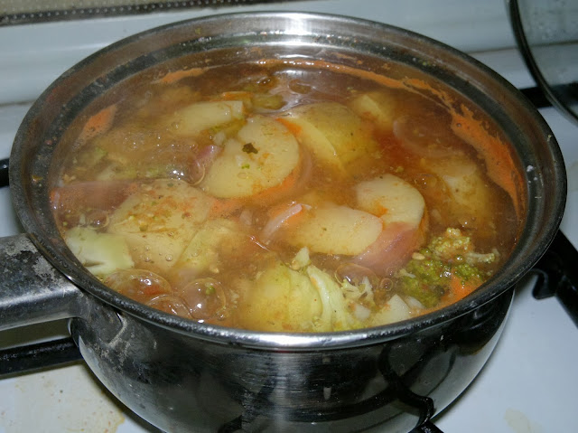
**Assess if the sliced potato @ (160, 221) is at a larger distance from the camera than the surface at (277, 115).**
no

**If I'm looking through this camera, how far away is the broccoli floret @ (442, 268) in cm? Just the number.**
31.8

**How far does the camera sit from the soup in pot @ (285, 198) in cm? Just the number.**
33.9

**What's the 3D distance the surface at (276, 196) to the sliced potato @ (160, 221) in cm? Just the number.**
4.6

